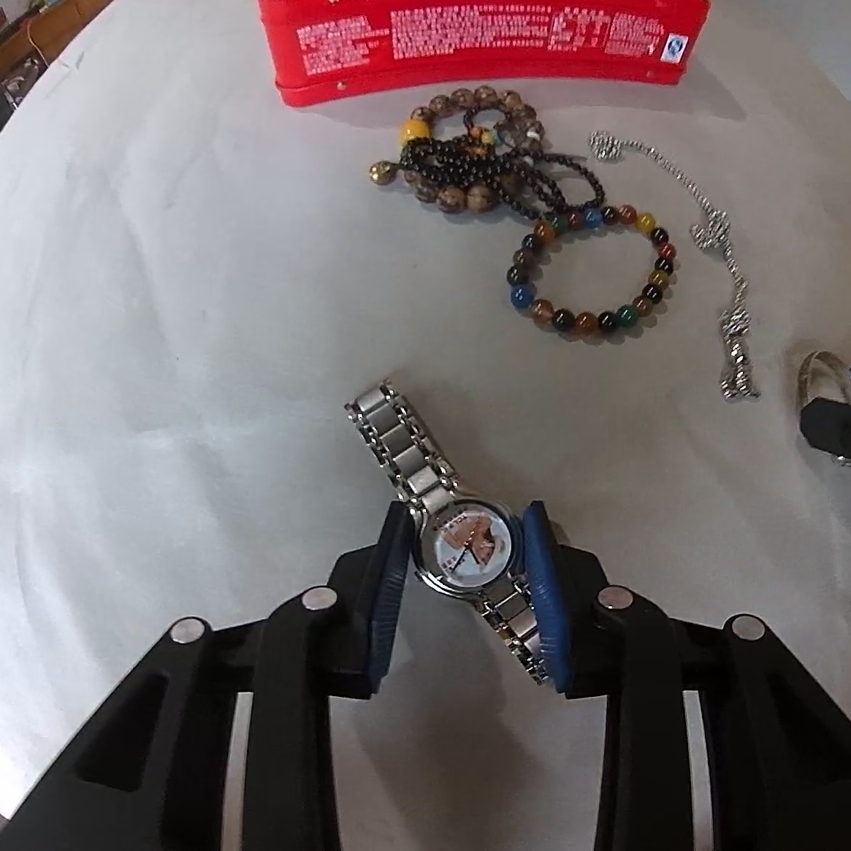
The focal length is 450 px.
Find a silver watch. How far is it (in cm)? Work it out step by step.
Position in the image: (467, 546)
Opposite edges: (416, 570), (492, 499)
Span in the image = √((492 − 416)² + (570 − 499)²) = 104 px
True span ≈ 2.9 cm
Depth = focal length × true span / span in the image = 450 × 2.9 / 104 = 12.5 cm
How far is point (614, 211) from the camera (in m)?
0.162
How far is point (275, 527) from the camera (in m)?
0.122
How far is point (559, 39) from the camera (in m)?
0.177
